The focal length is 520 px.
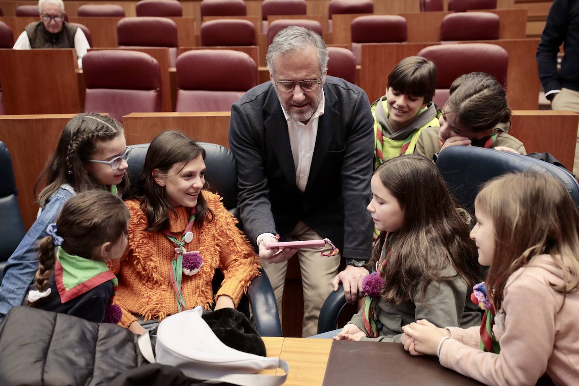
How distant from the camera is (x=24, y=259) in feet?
3.25

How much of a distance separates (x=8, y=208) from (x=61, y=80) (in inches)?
57.3

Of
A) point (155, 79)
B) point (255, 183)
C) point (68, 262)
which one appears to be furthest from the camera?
point (155, 79)

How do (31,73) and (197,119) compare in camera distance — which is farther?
(31,73)

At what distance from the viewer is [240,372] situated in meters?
0.67

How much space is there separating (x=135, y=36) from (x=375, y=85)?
5.96ft

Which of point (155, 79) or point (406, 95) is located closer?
point (406, 95)

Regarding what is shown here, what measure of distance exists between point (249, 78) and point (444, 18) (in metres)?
1.90

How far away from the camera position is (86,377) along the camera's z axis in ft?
2.10

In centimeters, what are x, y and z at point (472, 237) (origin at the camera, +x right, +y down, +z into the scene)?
(26, 6, 74)

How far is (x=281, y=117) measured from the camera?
1.33 metres

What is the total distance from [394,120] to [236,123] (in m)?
0.51

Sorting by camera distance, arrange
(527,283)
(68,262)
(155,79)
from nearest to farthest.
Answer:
(527,283) < (68,262) < (155,79)

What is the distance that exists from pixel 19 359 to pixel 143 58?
6.42 feet

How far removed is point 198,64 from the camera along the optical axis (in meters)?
2.37

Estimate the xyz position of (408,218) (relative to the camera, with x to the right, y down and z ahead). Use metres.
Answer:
(0.22, 0.05, 0.96)

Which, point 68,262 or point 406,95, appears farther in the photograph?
point 406,95

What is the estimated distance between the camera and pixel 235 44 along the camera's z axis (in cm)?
343

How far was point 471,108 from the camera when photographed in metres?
1.22

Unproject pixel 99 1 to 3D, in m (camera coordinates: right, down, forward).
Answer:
(-2.04, -2.06, 5.67)

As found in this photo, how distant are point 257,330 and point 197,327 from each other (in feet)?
1.13

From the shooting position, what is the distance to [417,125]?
5.11 feet

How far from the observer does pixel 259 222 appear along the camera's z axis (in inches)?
49.3
